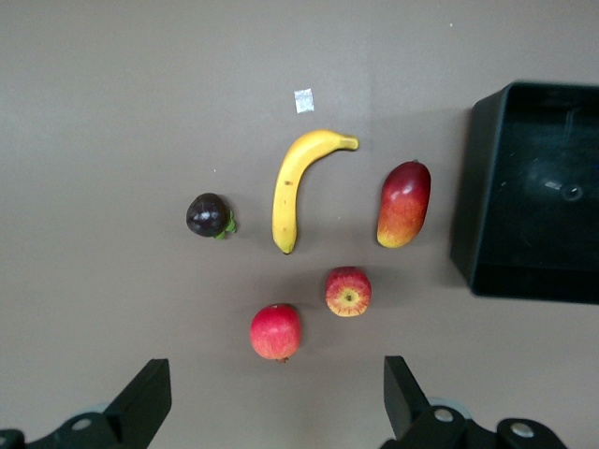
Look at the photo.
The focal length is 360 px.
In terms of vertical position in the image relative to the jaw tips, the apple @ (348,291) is further up.
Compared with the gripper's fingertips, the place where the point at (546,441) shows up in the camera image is lower.
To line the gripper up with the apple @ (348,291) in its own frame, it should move 7 centimetres to the right and 5 centimetres down.
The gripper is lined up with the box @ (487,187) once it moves 22 centimetres to the right and 9 centimetres up.
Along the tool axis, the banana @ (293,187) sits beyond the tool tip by 34 centimetres.
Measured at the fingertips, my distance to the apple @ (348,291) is 34 centimetres.
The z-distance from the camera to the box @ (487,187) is 42 centimetres.
